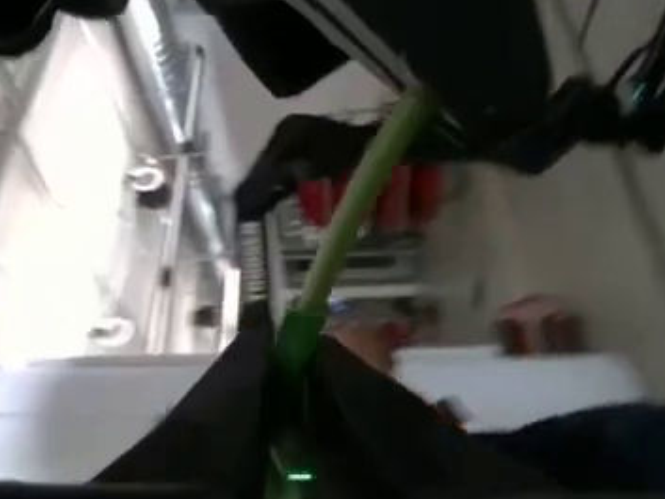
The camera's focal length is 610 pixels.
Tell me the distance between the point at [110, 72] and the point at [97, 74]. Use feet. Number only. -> 1.0
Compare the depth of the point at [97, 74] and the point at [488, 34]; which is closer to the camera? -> point at [488, 34]
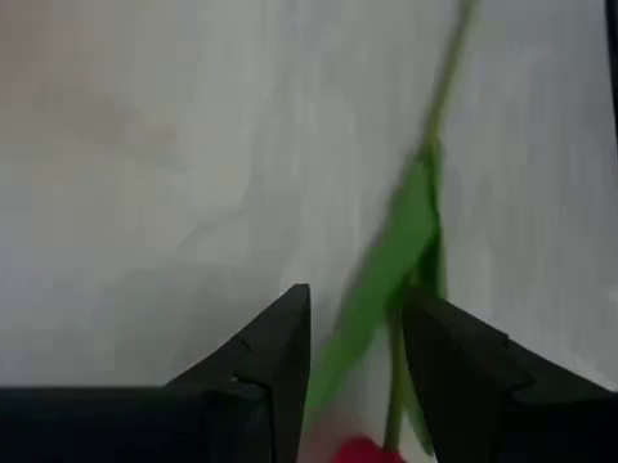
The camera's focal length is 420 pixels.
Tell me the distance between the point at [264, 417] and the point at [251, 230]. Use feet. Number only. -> 0.3
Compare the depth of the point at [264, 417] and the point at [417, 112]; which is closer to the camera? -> point at [264, 417]
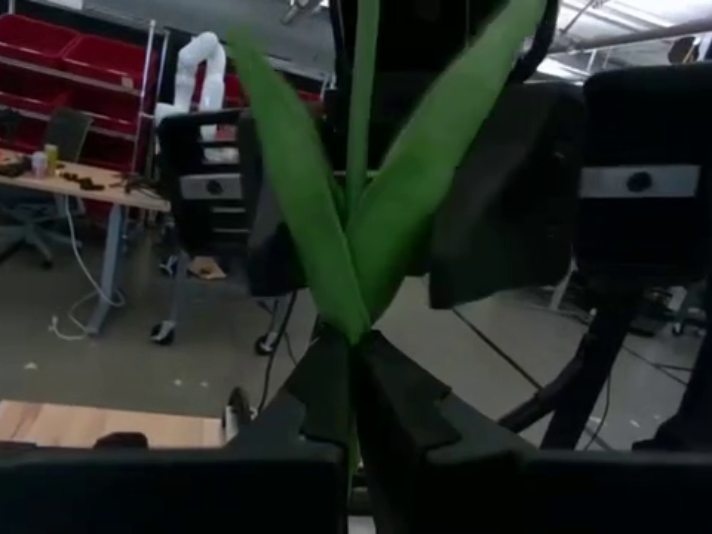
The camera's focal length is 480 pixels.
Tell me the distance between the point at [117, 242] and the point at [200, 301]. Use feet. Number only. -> 2.6
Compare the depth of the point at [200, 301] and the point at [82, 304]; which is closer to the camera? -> point at [82, 304]
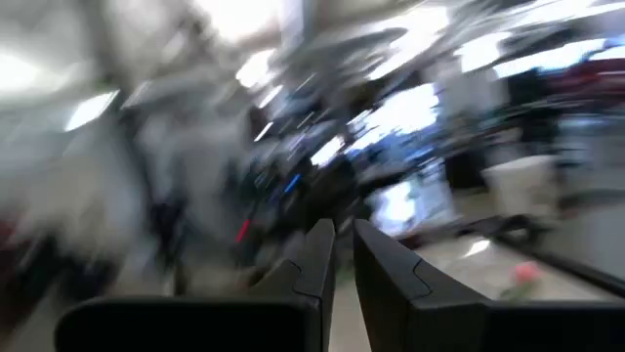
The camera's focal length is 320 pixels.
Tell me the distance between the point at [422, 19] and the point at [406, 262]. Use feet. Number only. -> 14.6
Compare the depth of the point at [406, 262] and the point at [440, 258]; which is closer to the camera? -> point at [406, 262]
